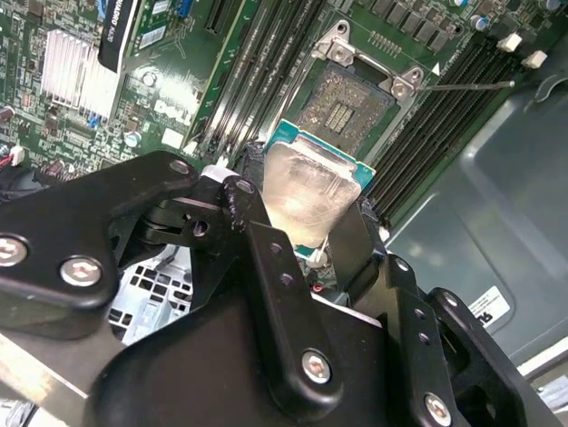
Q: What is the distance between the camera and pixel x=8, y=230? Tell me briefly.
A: Looks like 6.0cm.
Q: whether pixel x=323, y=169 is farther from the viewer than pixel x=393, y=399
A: Yes.
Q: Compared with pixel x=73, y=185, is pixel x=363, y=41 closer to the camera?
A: No.
